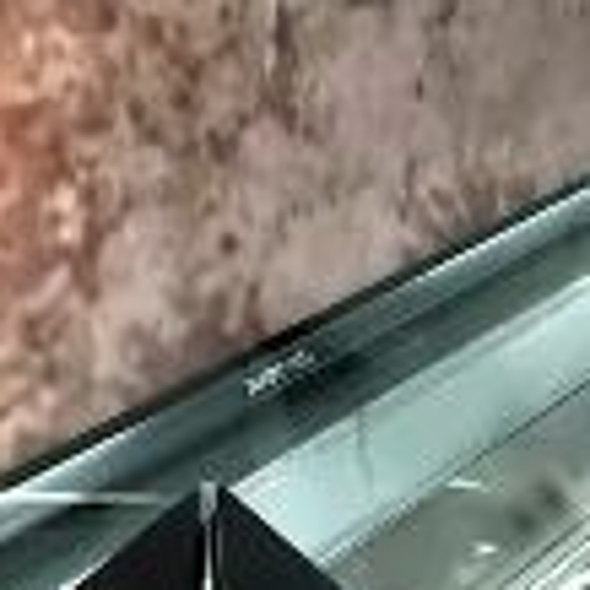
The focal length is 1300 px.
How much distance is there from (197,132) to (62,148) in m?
0.049

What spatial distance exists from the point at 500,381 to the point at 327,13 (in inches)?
5.69

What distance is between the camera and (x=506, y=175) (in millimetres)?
494

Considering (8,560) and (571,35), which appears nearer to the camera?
(8,560)

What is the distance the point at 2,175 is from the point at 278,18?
111 mm

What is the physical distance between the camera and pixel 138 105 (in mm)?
366

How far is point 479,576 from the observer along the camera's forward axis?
0.472 m

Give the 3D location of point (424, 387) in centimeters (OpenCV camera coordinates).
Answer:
(4.3, 3.1, 43.9)

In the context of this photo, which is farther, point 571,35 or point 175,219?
point 571,35

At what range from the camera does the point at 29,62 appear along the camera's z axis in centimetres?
33.8

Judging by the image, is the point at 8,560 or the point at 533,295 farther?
the point at 533,295

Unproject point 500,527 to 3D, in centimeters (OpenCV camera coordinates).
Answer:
(7.5, 8.5, 48.0)

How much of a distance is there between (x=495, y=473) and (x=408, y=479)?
0.165 feet

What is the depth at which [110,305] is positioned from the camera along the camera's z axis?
1.198 ft

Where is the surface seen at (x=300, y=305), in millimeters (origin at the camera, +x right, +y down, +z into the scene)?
(2, 4, 423)

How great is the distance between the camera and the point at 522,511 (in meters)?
0.488

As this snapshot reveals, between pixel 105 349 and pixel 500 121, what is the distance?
19.3 centimetres

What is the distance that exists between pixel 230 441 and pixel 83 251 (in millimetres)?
81

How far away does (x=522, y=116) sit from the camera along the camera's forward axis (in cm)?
49.8

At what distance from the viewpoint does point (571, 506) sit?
0.507 metres

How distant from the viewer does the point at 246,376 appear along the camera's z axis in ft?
1.342
